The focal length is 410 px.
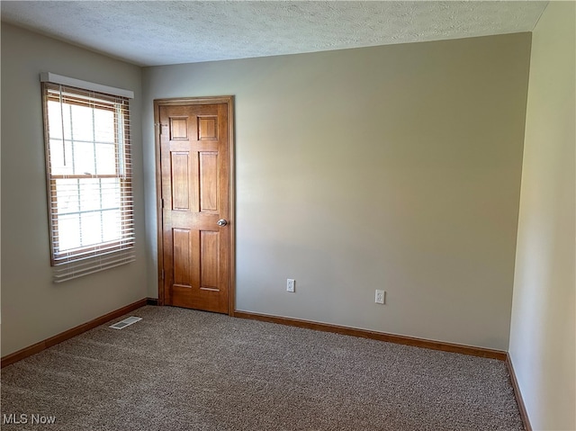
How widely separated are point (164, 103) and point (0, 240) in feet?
6.14

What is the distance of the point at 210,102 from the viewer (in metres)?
3.79

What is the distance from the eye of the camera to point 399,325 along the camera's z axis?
340cm

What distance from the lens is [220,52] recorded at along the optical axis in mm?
3457

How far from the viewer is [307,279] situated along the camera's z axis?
12.0 feet

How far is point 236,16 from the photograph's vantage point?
8.53 feet

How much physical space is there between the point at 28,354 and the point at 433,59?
374 cm

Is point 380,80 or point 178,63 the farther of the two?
point 178,63

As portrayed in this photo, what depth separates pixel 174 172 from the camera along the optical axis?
13.2ft

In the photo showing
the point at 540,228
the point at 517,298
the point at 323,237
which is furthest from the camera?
the point at 323,237

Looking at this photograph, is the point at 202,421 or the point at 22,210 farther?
the point at 22,210

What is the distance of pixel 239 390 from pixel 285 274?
4.14ft

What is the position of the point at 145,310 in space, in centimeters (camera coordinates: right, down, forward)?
(-142, 95, 409)

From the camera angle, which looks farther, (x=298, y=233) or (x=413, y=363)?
(x=298, y=233)

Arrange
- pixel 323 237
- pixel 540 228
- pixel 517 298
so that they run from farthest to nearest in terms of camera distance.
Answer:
pixel 323 237 → pixel 517 298 → pixel 540 228

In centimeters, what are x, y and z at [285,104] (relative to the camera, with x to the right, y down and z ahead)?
(-2, -96, 355)

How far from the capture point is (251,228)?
3.80 metres

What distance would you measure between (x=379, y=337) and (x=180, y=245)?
2092 millimetres

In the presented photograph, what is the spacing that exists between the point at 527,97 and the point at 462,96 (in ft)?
1.40

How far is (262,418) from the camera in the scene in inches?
93.1

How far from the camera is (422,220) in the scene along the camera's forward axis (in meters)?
3.22

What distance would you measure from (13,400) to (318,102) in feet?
9.78

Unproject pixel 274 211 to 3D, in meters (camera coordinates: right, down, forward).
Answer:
(-0.13, -0.03, 3.70)
